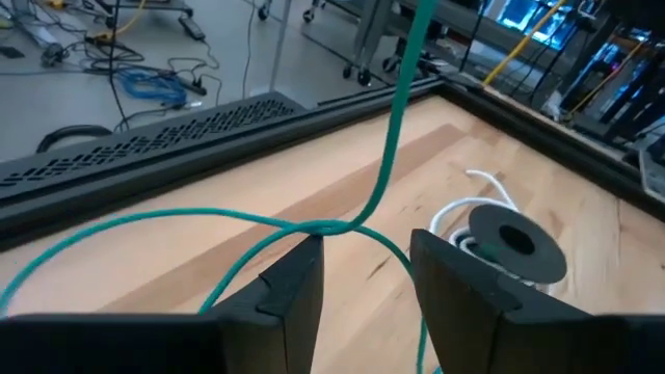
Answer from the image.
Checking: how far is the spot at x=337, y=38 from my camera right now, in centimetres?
I'd say 311.0 centimetres.

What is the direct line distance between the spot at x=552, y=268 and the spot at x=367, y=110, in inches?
Roughly 8.9 inches in a straight line.

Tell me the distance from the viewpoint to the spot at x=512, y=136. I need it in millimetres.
Roughly 458 millimetres.

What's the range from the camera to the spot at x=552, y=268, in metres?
Depth: 0.209 metres.

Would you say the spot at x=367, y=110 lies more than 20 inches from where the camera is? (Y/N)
N

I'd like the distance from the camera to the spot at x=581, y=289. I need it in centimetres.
Maybe 25.6 centimetres.

